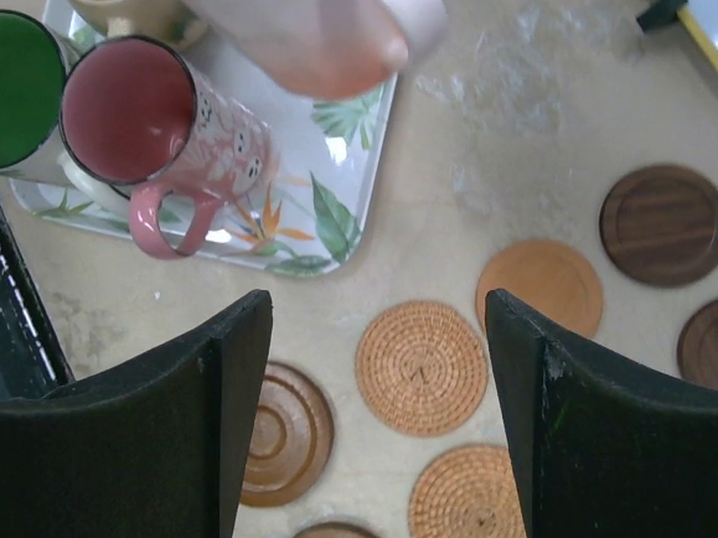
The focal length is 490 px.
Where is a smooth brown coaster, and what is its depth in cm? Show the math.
Position in the image: (664, 216)
Opposite edges: (665, 165), (665, 286)
Span in pixels = 286 − 165 = 121 px
Physical span ≈ 8.8 cm
Depth = focal length × physical span ÷ span in pixels = 490 × 8.8 ÷ 121 = 35.6 cm
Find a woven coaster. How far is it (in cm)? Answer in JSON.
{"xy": [465, 495], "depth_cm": 35.4}
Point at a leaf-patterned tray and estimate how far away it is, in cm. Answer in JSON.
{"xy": [296, 227], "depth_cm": 38.3}
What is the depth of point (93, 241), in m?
0.409
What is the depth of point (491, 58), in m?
0.377
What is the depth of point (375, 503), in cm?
36.6
